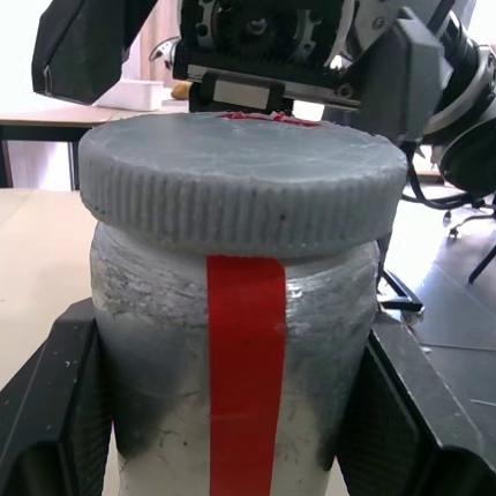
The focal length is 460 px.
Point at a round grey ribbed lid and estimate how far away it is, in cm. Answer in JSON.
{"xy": [205, 183], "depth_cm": 5.5}
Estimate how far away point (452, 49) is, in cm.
23.4
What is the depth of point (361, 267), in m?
0.064
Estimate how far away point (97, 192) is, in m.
0.063
